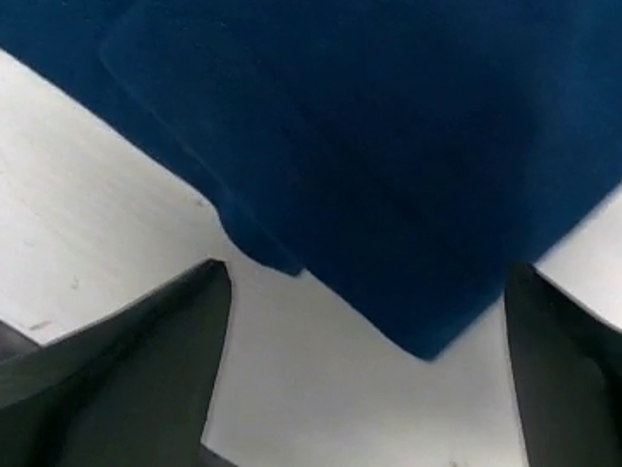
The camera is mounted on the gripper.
How far is the spot at (x=380, y=9) from me, looking through this camera, in centimeters? Round it. Tell me briefly.
The camera is 13 centimetres from the spot at (x=380, y=9).
Is it the case that the spot at (x=536, y=277) is closer to the camera than the spot at (x=434, y=298)? (Y/N)
Y
the camera and the spot at (x=323, y=189) less than 23 centimetres apart? (Y/N)
Y
Estimate depth: the spot at (x=572, y=16). Give it in centimeters. Round it. Tell me briefly.
13 centimetres, roughly.
How far would I have to move to get from the spot at (x=12, y=390) to the spot at (x=434, y=298) in a straight line, in centimeters? Round it. Tell me briefly.
Around 10 centimetres.
Depth-wise, which is further back, the spot at (x=12, y=390) or the spot at (x=227, y=218)? Tell me briefly.
The spot at (x=227, y=218) is deeper.
How far would I have to move to get from the spot at (x=572, y=16) to the spot at (x=227, y=218) in a straight line, in centimeters? Round it. Tell me briefly.
Straight line: 10 centimetres.
